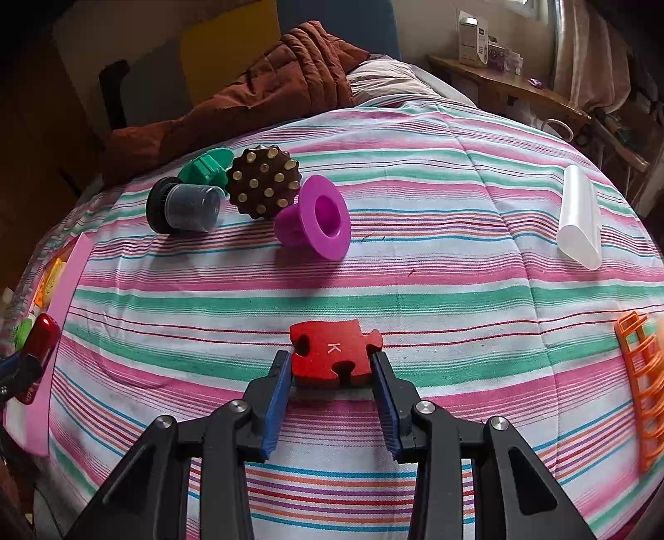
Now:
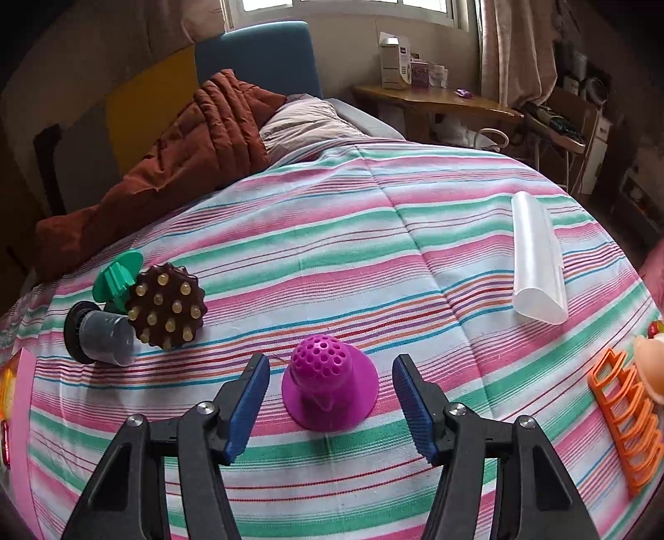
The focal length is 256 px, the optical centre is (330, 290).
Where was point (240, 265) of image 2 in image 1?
[331, 167]
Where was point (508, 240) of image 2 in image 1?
[557, 197]
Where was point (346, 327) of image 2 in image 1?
[422, 219]
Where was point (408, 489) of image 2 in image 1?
[465, 354]
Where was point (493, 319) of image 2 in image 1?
[540, 243]
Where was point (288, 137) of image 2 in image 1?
[372, 86]
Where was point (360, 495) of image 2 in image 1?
[422, 351]
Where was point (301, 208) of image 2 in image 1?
[386, 137]
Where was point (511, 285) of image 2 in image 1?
[556, 227]
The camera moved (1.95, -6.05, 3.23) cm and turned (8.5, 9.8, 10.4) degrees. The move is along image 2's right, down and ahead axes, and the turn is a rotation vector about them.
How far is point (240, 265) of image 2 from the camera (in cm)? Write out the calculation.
Same point in image 1: (331, 167)
Lens distortion: too large to triangulate
Estimated depth ~ 21.5 cm
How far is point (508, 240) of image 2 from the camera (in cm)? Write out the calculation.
Same point in image 1: (557, 197)
Lens distortion: too large to triangulate
Estimated depth ~ 19.6 cm
